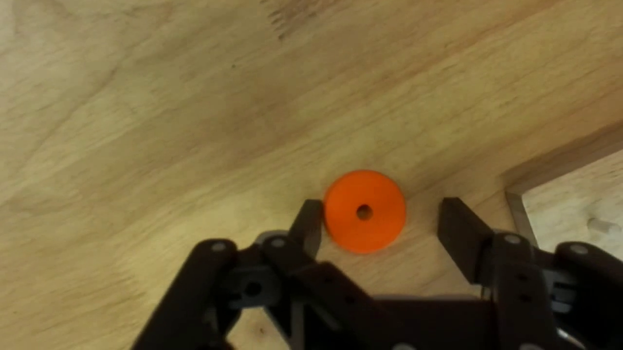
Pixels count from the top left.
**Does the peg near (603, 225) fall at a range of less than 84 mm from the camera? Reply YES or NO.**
NO

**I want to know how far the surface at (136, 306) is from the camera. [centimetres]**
Somewhere near 16.3 cm.

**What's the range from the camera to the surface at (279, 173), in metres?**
Maybe 0.162 m.

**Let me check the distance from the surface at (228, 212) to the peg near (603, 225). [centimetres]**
roughly 16.9 cm

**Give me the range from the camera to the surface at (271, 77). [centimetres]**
Maybe 15.8 cm.

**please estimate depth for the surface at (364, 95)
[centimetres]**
It's roughly 16.2 cm from the lens.

